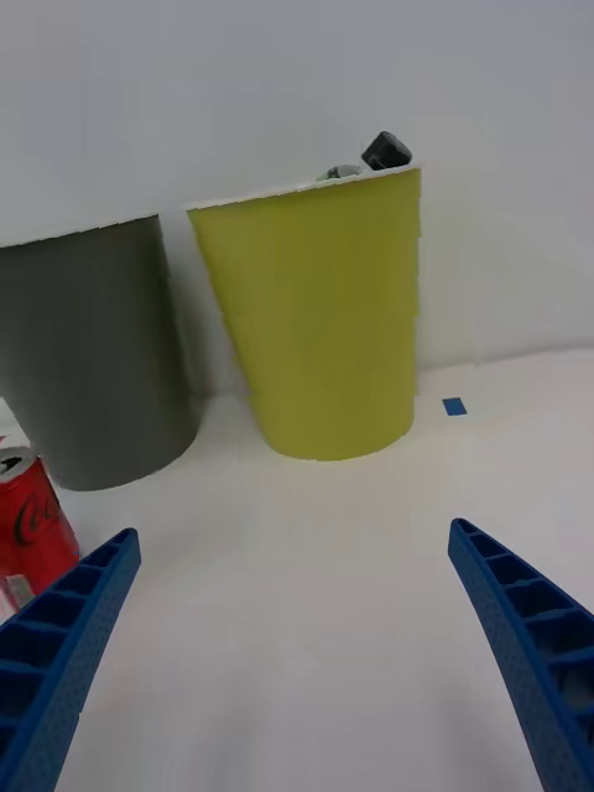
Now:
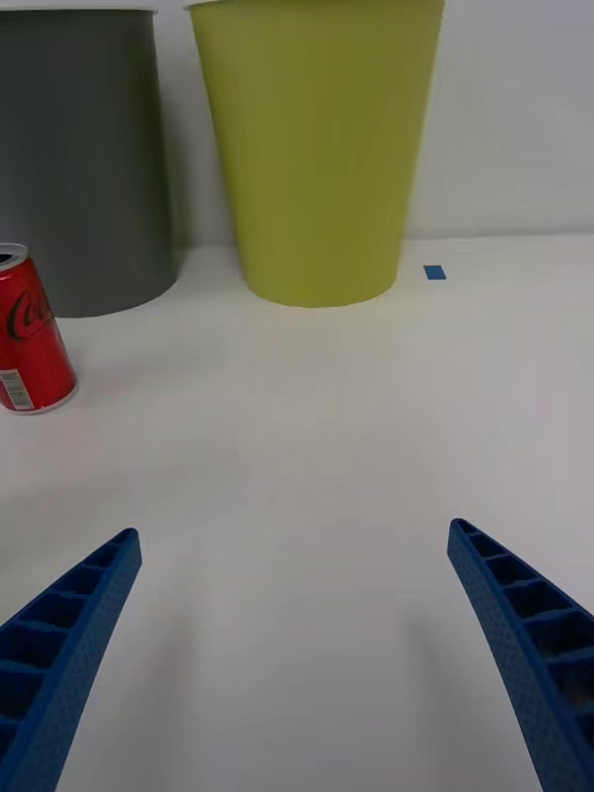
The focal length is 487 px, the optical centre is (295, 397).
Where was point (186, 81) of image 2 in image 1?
[194, 255]
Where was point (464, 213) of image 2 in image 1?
[477, 339]
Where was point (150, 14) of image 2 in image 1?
[154, 217]
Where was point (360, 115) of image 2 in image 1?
[352, 283]
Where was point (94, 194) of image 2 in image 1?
[107, 376]
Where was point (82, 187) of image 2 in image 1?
[95, 371]
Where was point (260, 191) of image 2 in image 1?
[264, 357]
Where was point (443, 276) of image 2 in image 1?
[463, 410]
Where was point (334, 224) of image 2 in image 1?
[340, 381]
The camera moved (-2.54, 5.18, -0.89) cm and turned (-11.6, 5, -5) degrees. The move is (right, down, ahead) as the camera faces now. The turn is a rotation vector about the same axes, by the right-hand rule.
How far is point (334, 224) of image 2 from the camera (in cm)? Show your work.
In image 1: (340, 381)
Lens distortion: small
Without the rotation = (340, 381) rotated by (11.6, -5, 5) degrees = (304, 283)
Shift in y = 283 - 224 = 59 px
Pixels from centre = 283 - 397 = -114 px
Depth = (focal length * move down - pixels from centre * move ahead) / shift = (487 * 5.18 - (-114) * (-0.89)) / 59 = (2522.66 - 101.46) / 59 = 2421.2 / 59 = 41.0 cm
